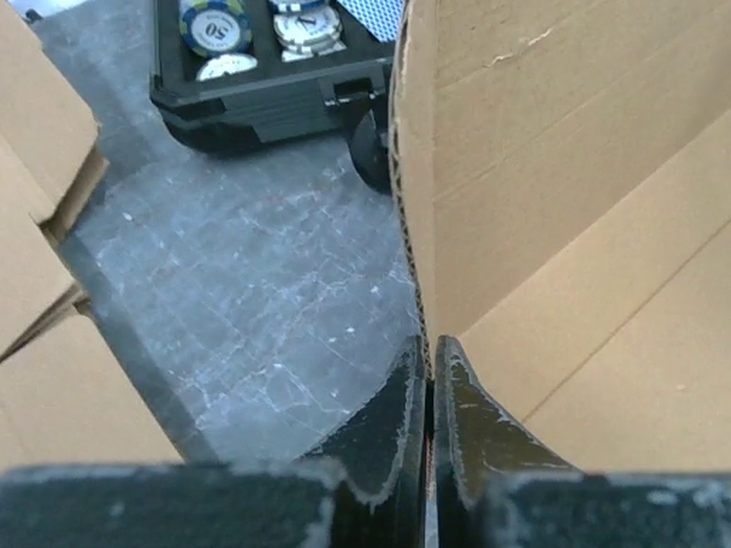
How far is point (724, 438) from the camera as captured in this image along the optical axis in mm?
265

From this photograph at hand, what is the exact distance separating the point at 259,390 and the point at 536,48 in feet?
0.699

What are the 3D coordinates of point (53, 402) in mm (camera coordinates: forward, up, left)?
(299, -59, 142)

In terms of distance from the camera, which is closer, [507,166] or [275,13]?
[507,166]

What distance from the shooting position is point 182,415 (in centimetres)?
31.3

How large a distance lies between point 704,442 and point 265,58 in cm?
30.7

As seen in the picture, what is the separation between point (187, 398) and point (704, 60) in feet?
0.944

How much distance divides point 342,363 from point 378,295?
42mm

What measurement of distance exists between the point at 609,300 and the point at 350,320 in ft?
0.437

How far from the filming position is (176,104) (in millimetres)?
335

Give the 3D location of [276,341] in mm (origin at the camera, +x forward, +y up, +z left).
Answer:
(325, -35, 45)

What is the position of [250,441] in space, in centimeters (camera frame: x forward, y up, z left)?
(30.2, -8.0, 5.4)

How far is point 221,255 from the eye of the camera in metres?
0.355

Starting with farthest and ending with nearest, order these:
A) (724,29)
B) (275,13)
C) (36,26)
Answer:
1. (36,26)
2. (275,13)
3. (724,29)

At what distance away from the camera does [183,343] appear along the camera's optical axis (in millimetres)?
332

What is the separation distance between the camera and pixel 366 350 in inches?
12.46

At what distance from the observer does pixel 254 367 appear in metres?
0.320

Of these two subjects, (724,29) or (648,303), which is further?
(648,303)

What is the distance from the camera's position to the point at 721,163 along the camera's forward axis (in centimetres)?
31.1

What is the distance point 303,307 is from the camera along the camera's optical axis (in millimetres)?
333

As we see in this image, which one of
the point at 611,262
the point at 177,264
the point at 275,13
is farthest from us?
the point at 275,13

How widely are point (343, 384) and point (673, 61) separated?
208mm
